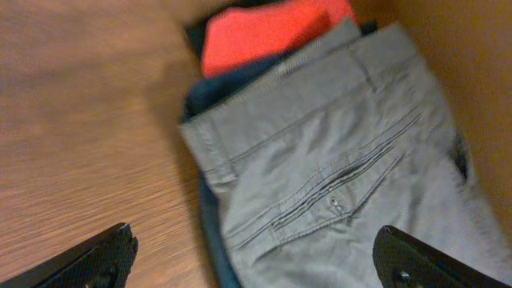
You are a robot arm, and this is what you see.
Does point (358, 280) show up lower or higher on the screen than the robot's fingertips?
lower
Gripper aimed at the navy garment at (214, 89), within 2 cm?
nope
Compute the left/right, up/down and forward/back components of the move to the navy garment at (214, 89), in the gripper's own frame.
left 3.2 cm, up 2.4 cm, forward 13.4 cm
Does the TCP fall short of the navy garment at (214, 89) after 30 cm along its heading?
nope
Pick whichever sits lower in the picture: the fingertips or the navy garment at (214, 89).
the fingertips
